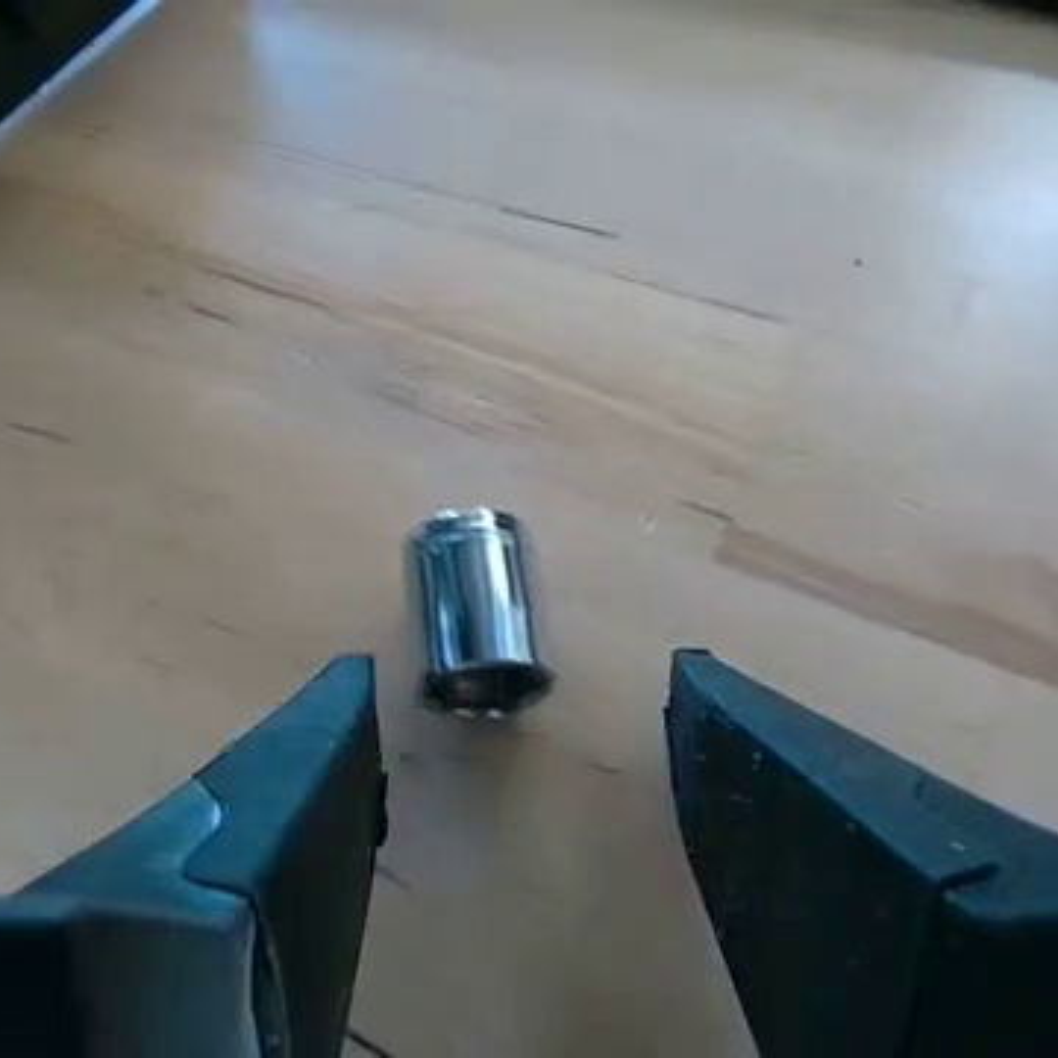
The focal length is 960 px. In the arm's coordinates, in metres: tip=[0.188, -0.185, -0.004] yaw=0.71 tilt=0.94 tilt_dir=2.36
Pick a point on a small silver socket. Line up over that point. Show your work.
Small silver socket: pixel (474, 609)
Spot straight below the gripper: (533, 713)
Error right in the image: about -0.006 m
Error up in the image: about 0.009 m
Image right, in the arm's axes = (cos(yaw), sin(yaw)) = (cos(0.71), sin(0.71)) = (0.758, 0.652)
Image up, in the arm's axes = (-sin(yaw), cos(yaw)) = (-0.652, 0.758)
Move = error right * image right + error up * image up = -0.006 * (0.758, 0.652) + 0.009 * (-0.652, 0.758) = (-0.010, 0.003) m
Target = tip + move = (0.188, -0.185) + (-0.010, 0.003) = (0.178, -0.182) m
Length of the move = sqrt((-0.010)^2 + 0.003^2) = 0.010 m
Lined up to begin with (within 0.02 m)? 0.010 < 0.02, so yes
